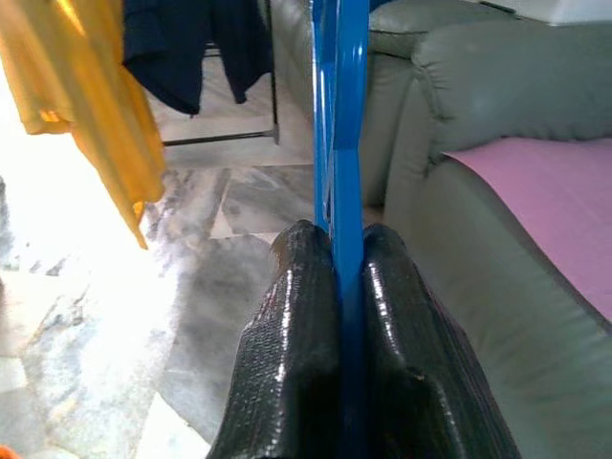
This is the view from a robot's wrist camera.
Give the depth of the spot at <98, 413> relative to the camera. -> About 75.5cm from the camera.
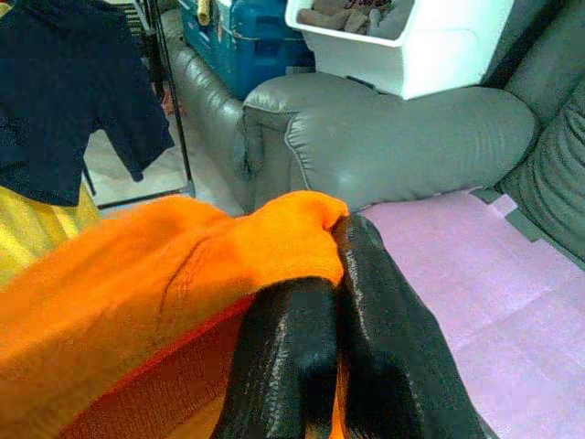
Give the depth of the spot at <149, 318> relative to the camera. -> About 6.7cm from the camera.
